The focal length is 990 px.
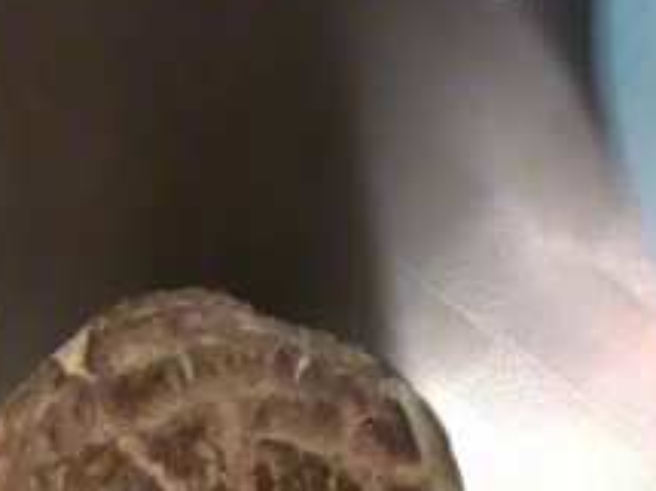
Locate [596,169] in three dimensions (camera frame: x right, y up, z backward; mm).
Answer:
(27, 7, -102)

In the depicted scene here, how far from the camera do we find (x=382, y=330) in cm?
10.6

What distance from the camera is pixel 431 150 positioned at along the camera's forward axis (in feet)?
0.325

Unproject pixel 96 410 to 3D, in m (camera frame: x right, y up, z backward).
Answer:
(-0.018, -0.013, -0.077)

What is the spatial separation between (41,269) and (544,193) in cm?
5.1

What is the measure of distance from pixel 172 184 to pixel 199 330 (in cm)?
2.0

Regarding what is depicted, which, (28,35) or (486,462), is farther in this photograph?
(486,462)

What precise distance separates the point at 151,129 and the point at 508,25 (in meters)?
0.035

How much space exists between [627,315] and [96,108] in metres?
0.060

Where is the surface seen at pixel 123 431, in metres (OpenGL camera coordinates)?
(-0.016, -0.015, -0.076)

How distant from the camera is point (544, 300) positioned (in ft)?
0.352

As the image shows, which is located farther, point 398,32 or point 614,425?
point 614,425

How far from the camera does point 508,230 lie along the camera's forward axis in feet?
0.339

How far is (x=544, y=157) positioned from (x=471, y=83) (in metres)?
0.011

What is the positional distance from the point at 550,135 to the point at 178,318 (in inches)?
1.64

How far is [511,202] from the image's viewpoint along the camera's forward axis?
102 millimetres

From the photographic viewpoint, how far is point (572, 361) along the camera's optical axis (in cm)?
11.1

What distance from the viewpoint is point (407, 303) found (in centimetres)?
10.5

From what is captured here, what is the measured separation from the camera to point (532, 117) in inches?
3.90

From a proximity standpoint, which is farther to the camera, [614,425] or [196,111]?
[614,425]

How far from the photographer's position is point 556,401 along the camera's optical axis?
0.112m
